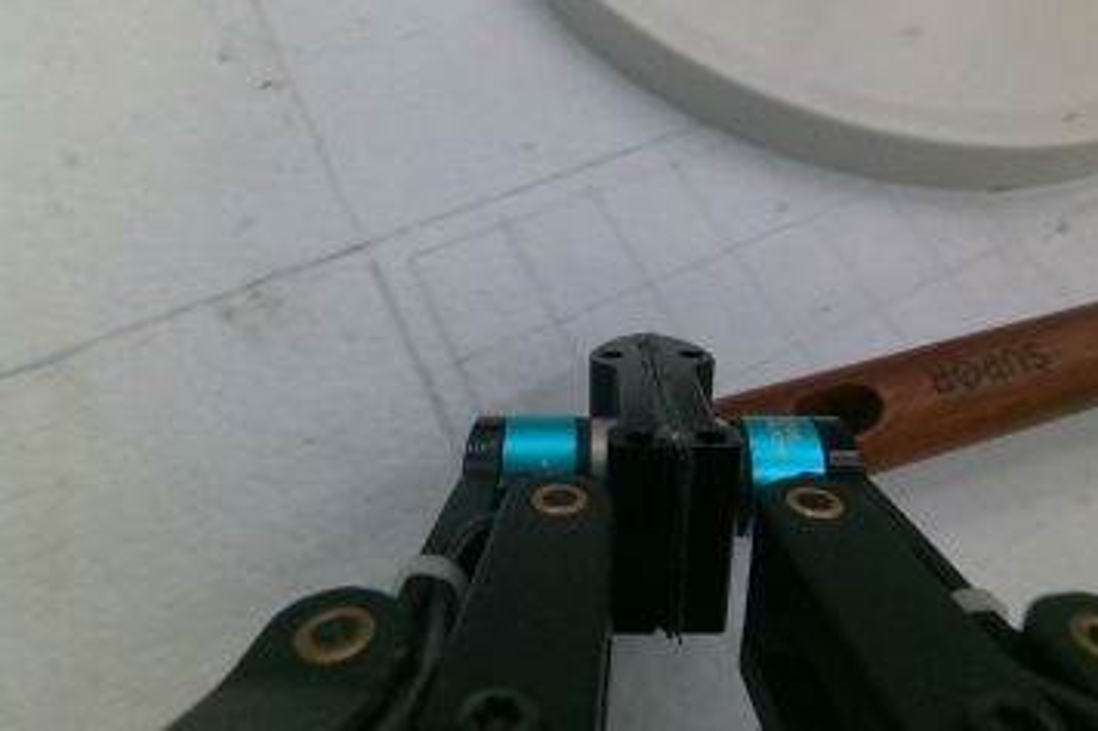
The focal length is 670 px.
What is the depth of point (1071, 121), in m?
0.15
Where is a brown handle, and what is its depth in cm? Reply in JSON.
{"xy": [936, 399], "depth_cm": 9.3}
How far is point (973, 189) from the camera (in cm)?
15.0
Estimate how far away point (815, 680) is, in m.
0.06
